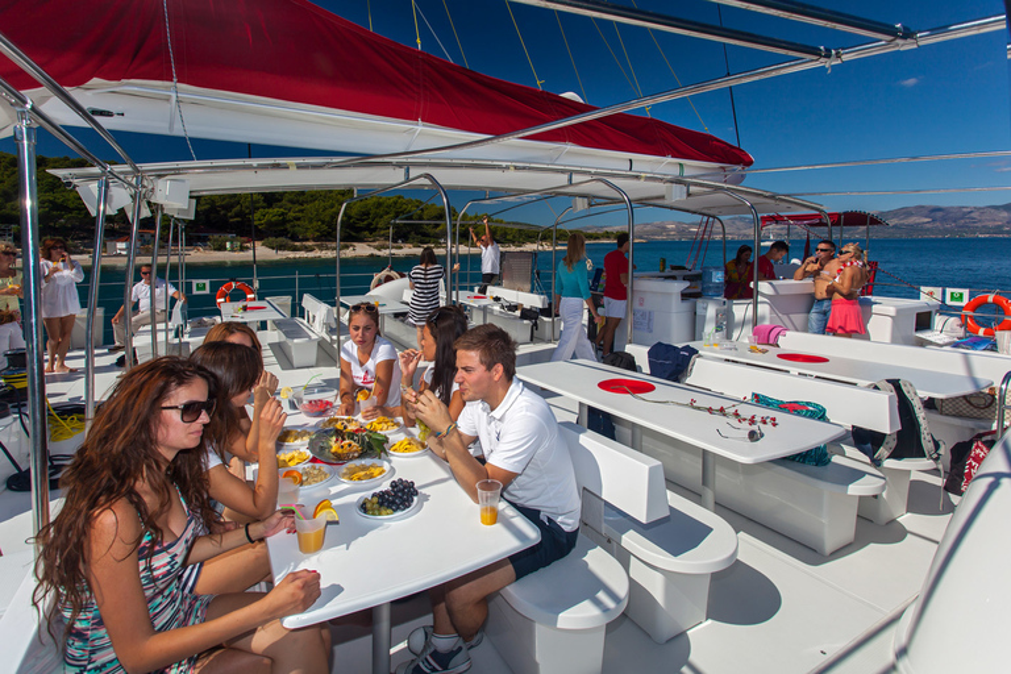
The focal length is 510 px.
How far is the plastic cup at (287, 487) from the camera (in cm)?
178.6
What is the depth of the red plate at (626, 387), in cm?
288.7
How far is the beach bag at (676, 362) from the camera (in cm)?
377.4
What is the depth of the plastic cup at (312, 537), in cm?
141.8
